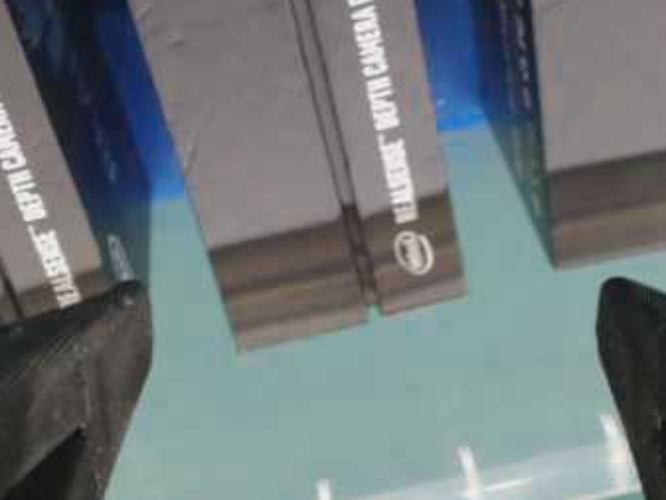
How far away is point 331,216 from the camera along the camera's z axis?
26.8 centimetres

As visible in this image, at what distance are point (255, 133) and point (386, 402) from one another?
0.234ft

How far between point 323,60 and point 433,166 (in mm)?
34

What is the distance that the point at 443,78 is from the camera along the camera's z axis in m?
0.353

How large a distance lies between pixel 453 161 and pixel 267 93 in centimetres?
11.3

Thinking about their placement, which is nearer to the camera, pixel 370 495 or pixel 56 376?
pixel 56 376

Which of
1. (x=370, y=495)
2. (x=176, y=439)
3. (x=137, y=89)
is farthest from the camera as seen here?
(x=137, y=89)

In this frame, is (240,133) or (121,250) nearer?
(240,133)

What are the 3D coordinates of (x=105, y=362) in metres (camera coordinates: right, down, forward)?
(-0.027, 0.013, 0.149)

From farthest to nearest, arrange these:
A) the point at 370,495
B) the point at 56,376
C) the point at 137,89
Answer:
the point at 137,89
the point at 370,495
the point at 56,376

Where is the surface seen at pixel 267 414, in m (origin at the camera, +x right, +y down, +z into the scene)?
(-0.015, 0.038, 0.290)

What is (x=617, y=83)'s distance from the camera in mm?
258

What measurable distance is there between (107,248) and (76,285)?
0.037 ft

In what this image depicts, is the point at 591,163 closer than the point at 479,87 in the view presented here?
Yes

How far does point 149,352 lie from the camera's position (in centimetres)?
16.9

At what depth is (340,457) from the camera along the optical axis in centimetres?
27.0

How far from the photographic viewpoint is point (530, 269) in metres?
0.316

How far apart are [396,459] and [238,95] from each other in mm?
82

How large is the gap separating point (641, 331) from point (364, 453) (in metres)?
0.134

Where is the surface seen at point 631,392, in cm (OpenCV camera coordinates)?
(3.5, 1.7, 14.9)

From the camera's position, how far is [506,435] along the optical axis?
0.265 m

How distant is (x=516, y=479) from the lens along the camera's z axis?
0.829ft

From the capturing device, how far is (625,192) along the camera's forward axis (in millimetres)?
271
